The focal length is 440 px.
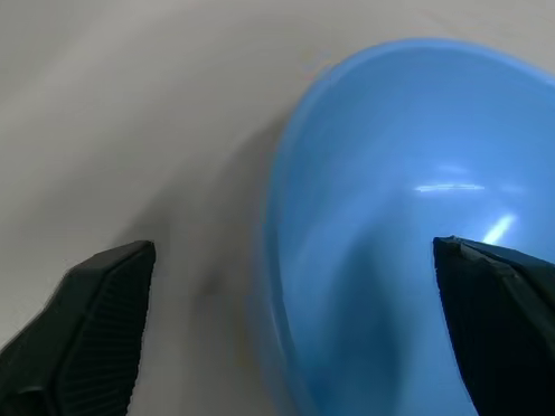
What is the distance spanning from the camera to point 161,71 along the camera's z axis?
5.92 inches

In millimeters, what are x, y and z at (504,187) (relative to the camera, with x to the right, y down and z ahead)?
(79, -7, 158)

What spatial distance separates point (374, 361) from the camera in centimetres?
12.2

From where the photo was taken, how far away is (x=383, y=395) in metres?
0.12

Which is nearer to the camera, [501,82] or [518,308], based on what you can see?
[518,308]

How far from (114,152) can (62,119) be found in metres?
0.02

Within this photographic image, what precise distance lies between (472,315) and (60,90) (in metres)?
0.13

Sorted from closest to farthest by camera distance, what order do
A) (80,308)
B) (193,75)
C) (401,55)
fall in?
(80,308), (401,55), (193,75)

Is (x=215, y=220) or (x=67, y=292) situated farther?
(x=215, y=220)

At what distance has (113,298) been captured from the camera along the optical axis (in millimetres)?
74

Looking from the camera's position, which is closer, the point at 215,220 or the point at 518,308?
the point at 518,308

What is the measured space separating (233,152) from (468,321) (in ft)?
0.29

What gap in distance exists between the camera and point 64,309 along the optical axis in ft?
0.22

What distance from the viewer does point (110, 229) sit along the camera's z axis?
0.391ft

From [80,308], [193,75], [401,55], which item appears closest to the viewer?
[80,308]

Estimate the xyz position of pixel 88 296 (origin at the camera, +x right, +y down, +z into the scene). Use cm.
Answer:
(-3.1, 1.4, 7.0)

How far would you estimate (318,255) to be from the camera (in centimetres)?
13.0

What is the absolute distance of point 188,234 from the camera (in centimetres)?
12.7

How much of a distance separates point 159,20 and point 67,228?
0.09 meters

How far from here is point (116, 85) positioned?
0.14 meters

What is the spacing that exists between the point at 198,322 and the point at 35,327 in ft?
0.17

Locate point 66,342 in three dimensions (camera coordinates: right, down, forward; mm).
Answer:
(-30, 19, 61)

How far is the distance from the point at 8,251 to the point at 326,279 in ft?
0.28
